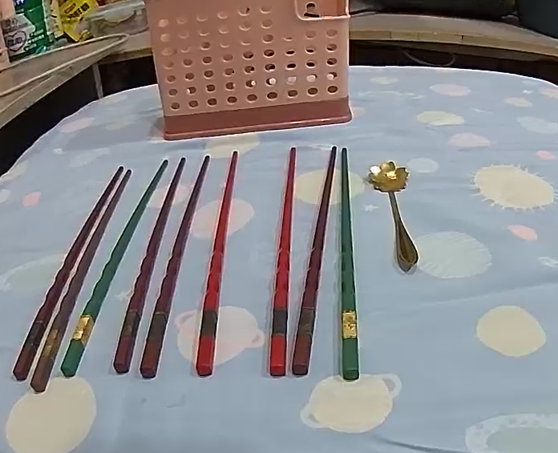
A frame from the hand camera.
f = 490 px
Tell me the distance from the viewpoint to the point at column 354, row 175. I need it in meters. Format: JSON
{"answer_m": 0.377}
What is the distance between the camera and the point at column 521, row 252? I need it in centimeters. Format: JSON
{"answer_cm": 27.6}
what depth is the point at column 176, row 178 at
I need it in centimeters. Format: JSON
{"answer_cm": 40.1}
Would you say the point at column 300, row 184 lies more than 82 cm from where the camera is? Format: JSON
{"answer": false}
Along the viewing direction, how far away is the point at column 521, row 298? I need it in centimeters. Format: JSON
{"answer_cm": 24.3}
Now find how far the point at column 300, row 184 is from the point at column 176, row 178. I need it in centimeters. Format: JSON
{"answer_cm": 10.4}
